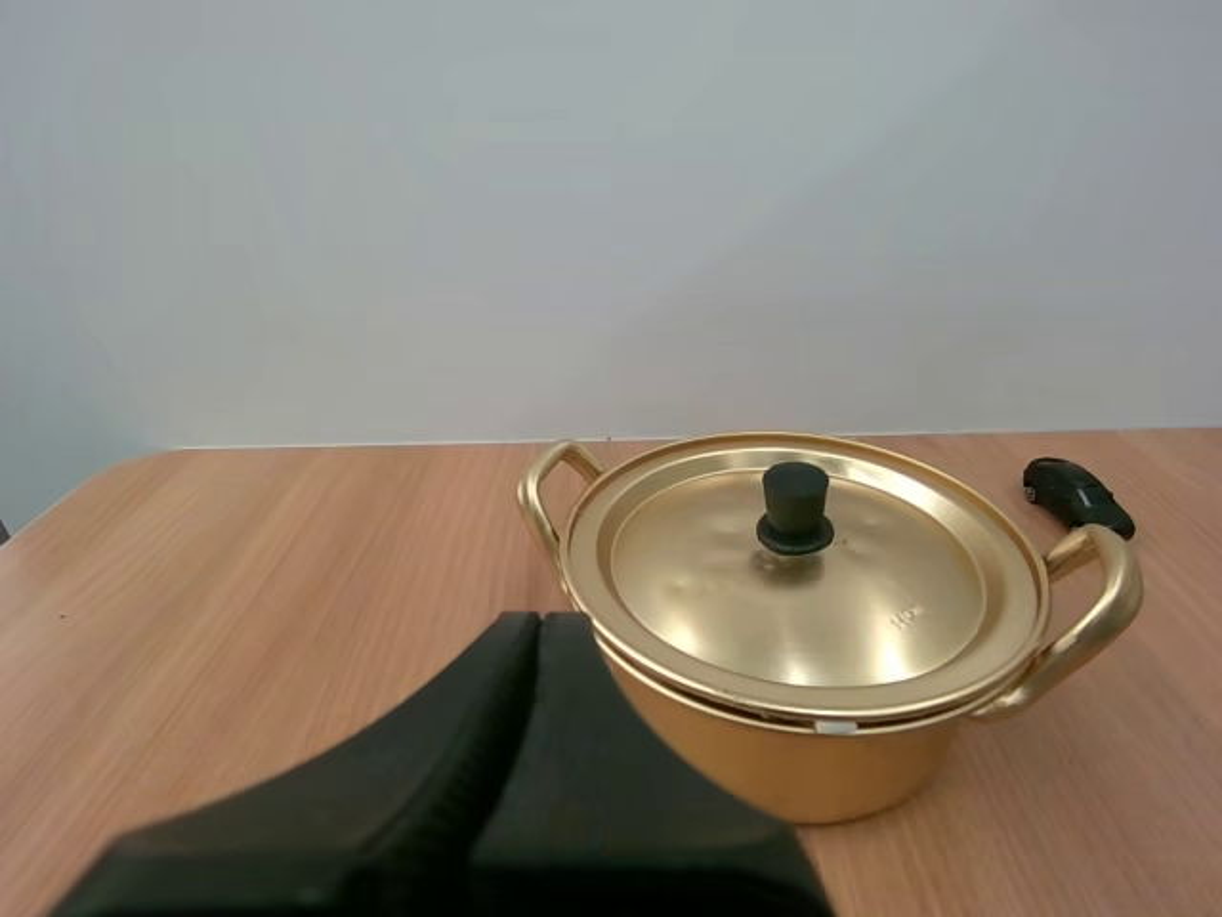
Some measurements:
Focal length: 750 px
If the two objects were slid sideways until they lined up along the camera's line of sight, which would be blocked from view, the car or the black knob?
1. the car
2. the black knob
1. the car
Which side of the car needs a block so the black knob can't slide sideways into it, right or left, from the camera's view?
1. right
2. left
2. left
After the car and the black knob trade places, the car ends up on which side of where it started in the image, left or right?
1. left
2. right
1. left
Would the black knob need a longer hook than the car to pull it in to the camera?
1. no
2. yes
1. no
